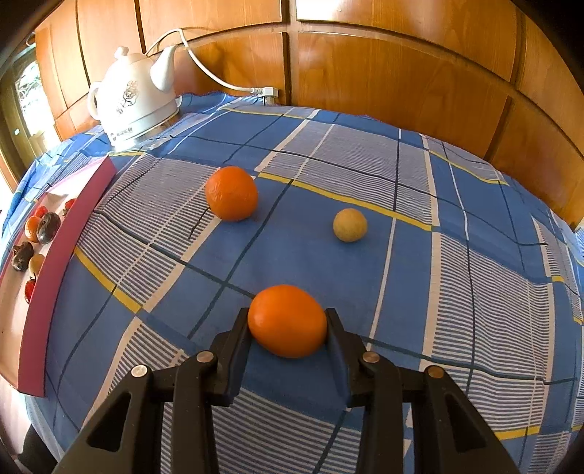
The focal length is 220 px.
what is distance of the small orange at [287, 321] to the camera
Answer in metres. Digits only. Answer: 0.10
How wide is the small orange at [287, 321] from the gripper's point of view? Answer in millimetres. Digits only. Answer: 38
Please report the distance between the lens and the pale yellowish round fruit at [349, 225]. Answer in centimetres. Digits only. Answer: 15
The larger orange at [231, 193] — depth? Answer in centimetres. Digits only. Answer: 15
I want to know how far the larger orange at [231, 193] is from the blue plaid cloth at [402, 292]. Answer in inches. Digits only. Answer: 5
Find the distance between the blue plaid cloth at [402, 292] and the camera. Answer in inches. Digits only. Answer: 5
